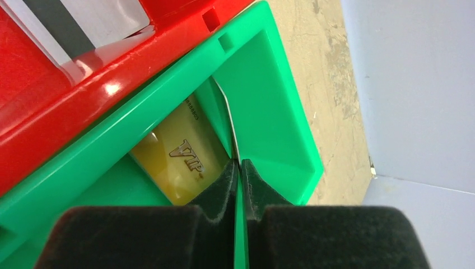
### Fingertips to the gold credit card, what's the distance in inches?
1.7 inches

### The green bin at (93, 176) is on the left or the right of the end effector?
left

